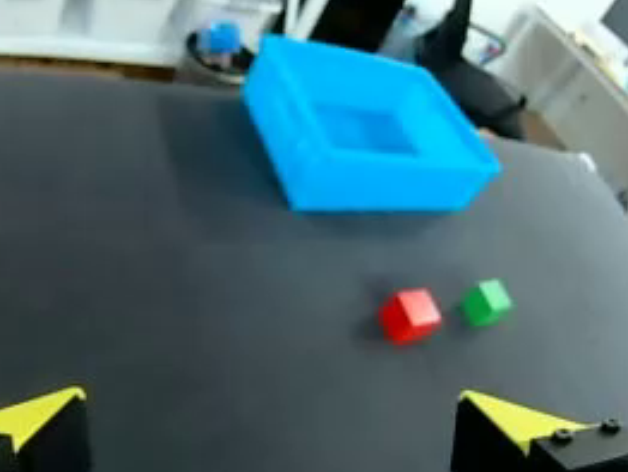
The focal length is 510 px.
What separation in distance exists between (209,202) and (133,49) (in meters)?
1.272

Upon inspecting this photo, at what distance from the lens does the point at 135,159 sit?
376mm

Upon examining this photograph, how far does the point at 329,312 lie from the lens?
371 millimetres

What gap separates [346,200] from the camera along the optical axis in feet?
1.462

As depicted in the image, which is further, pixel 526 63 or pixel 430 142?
pixel 526 63

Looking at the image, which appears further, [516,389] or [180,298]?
[516,389]

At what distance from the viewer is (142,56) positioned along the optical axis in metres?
1.446

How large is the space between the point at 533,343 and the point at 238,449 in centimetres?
32.6

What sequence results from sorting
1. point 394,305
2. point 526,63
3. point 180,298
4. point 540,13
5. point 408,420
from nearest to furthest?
point 180,298 < point 408,420 < point 394,305 < point 540,13 < point 526,63

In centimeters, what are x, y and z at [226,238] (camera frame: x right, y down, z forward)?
(-6.5, 0.2, 37.1)

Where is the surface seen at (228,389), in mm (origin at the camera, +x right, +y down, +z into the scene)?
(-50, 93, 293)

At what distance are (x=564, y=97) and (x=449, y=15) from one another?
164.5 cm

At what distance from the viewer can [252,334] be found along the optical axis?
12.91 inches

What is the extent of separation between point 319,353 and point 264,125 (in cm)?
21.9

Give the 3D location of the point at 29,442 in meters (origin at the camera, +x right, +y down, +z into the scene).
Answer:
(-0.051, 0.039, 0.076)

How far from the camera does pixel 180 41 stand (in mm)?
1495

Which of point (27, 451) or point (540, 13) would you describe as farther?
point (540, 13)

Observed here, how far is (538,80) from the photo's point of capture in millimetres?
2965

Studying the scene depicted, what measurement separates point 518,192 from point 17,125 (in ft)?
2.006

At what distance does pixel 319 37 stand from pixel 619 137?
198.2 cm

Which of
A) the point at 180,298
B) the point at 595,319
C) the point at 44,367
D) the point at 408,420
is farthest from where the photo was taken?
the point at 595,319

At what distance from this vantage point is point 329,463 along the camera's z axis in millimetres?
292

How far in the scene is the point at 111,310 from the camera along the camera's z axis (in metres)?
0.287
